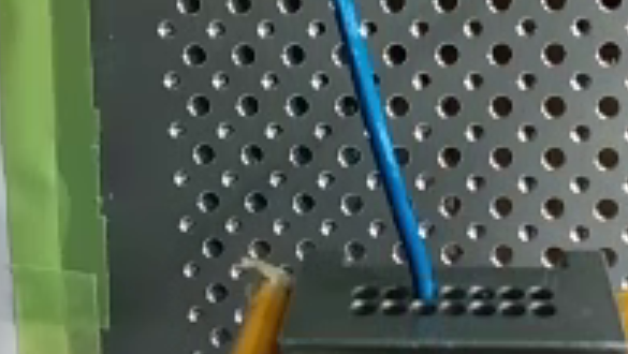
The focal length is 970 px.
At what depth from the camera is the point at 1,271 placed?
44.0 cm

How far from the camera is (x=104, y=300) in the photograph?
429 millimetres

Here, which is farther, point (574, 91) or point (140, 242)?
point (140, 242)

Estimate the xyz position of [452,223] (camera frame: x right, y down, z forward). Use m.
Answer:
(0.054, 0.018, 0.378)

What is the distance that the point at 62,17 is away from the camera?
39.8cm

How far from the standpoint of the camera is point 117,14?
0.391m

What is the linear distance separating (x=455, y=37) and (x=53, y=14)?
0.159 metres

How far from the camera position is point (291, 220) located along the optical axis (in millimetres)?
396

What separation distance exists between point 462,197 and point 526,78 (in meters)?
0.053

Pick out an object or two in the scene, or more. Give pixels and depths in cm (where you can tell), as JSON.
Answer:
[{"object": "connector", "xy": [449, 345]}, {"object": "green tape", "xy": [46, 82], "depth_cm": 40.8}]

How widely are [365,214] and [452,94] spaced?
60 mm

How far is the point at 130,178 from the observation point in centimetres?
41.0

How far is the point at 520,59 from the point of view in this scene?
35.3 centimetres

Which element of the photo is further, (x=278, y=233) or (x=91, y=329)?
(x=91, y=329)

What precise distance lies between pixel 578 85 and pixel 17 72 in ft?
0.732

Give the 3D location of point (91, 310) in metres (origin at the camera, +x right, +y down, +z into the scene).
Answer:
(-0.094, 0.057, 0.432)

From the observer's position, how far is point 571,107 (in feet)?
1.159

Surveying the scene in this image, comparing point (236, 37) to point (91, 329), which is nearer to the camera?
point (236, 37)
